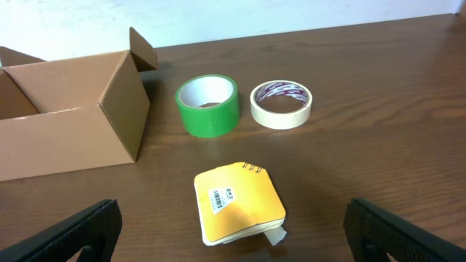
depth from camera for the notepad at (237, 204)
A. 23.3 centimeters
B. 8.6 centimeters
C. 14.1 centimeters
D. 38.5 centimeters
A
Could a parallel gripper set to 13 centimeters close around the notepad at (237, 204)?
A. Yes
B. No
A
